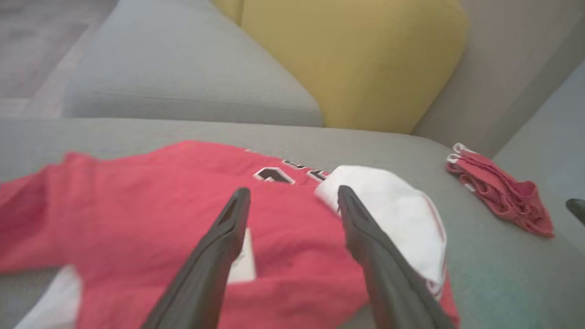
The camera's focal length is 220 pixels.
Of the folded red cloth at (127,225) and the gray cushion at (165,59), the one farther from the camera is the gray cushion.
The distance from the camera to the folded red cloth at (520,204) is 326 millimeters.
